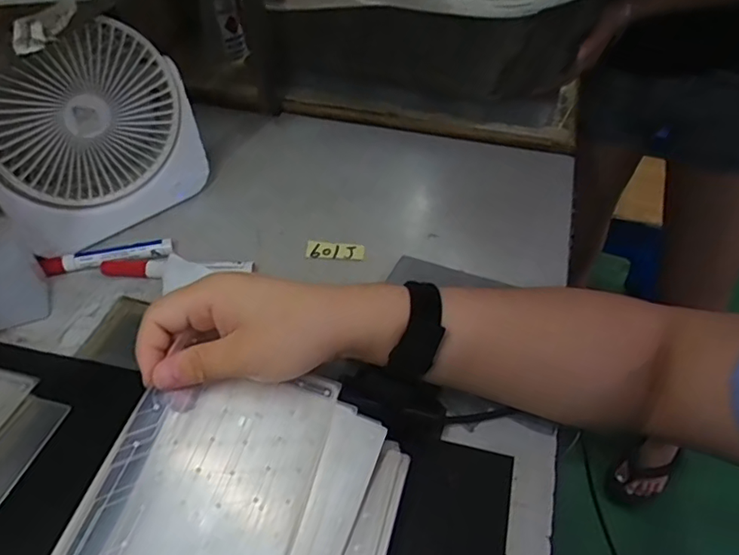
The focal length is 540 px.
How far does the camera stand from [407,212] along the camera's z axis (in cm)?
56.5

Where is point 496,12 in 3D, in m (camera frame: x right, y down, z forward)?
(0.171, -0.357, 0.727)

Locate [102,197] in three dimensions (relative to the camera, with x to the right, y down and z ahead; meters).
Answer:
(-0.256, -0.076, 0.517)

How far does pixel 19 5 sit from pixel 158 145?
22.2 centimetres

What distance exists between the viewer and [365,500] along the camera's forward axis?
0.326m

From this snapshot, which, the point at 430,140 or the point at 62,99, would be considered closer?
the point at 62,99

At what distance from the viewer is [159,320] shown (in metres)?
0.319

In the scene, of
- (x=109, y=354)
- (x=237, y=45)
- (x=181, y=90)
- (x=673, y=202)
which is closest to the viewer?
(x=109, y=354)

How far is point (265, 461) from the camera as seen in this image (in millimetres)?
328

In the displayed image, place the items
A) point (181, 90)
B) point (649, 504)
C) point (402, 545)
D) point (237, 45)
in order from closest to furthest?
1. point (402, 545)
2. point (181, 90)
3. point (237, 45)
4. point (649, 504)

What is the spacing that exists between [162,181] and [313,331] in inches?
12.45

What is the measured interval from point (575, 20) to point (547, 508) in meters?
0.571

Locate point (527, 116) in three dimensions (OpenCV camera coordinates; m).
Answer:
(0.209, -0.213, 0.715)

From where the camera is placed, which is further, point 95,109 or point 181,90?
point 181,90

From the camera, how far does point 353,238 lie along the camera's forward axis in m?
0.537

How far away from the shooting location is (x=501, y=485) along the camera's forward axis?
0.364m

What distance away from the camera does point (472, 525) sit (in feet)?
1.135

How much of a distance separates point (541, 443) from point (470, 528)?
0.270 feet

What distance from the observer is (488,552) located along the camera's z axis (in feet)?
1.099

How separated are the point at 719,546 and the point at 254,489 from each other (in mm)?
1289

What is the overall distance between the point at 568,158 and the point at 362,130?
0.256 m

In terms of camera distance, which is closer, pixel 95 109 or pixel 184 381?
pixel 184 381

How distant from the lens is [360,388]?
0.357 metres
